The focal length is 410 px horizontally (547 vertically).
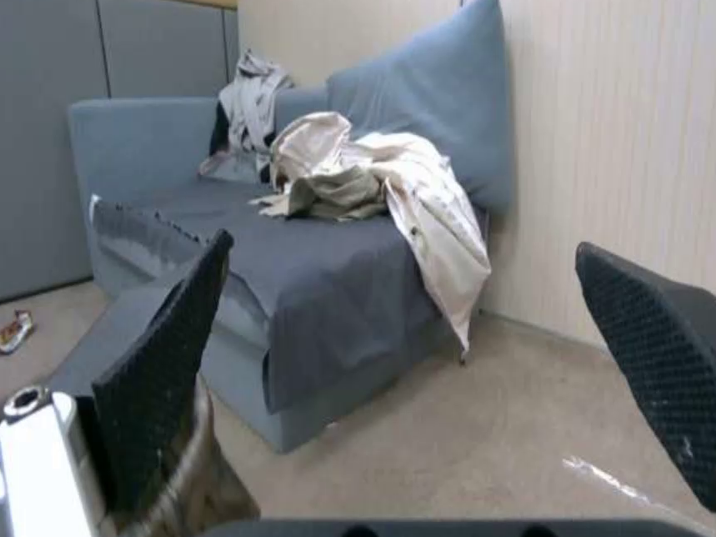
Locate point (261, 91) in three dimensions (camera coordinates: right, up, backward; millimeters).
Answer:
(-376, 518, -1604)

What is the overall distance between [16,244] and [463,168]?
1.631 metres

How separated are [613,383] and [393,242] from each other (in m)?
0.555

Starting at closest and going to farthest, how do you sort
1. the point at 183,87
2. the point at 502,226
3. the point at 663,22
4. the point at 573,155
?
the point at 663,22
the point at 573,155
the point at 502,226
the point at 183,87

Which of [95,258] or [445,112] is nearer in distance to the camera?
[445,112]

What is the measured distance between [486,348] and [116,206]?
43.59 inches

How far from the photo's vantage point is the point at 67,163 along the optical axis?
1.613m

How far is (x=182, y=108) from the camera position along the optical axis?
1688mm

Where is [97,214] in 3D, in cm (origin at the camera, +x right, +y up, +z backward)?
(-84.7, 13.2, -135.6)

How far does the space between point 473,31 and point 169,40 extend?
1.372 meters

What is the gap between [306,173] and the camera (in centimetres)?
126.2

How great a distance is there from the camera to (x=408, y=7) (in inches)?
50.49

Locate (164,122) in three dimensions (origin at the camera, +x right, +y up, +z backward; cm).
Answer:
(-77.0, 43.8, -165.1)

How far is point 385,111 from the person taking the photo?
118.2 cm

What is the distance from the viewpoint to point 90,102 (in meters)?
1.530

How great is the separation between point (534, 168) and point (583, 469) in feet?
1.973

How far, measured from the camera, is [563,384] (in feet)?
2.974

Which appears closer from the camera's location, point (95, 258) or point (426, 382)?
point (426, 382)

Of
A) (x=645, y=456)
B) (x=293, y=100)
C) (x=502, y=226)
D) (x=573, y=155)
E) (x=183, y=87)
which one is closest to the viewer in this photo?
(x=645, y=456)

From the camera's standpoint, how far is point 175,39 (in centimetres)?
179.0

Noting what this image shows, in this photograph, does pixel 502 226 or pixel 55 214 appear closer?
pixel 502 226

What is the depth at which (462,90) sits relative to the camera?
1.040m

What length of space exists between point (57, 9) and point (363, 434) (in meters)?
1.626
